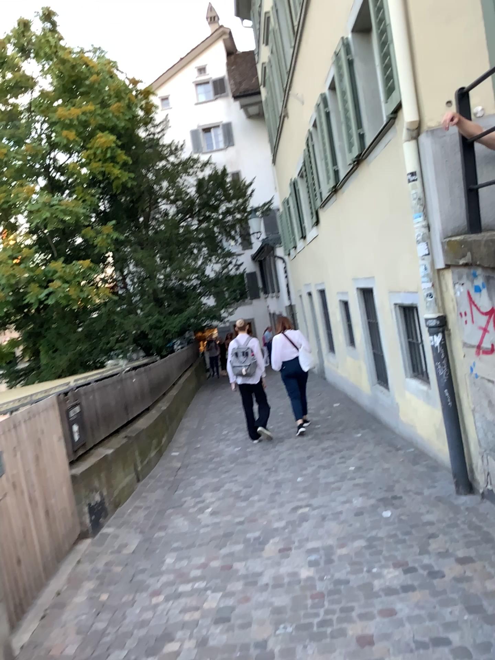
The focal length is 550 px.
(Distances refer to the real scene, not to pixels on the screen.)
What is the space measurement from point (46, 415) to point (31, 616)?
1.38m

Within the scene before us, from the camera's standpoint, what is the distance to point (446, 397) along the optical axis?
165 inches

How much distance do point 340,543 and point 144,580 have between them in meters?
1.33

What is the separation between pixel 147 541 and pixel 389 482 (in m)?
2.07

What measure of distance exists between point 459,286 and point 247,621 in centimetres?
260

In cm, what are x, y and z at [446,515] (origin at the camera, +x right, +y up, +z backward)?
(138, -133, -379)

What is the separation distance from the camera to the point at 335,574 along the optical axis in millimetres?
3230

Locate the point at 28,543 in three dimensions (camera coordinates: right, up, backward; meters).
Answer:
(-1.41, -1.43, -3.54)

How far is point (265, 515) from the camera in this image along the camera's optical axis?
4426 mm

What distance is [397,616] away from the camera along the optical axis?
2.69 metres

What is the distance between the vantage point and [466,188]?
3814 mm

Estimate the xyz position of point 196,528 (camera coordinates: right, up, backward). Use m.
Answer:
(-0.41, -1.66, -4.41)

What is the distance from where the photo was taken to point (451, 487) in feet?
13.9

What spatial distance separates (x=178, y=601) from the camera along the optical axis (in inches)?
129

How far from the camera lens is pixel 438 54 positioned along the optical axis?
3.79 m

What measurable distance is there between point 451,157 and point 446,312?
1.10 metres

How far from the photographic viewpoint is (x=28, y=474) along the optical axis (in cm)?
368
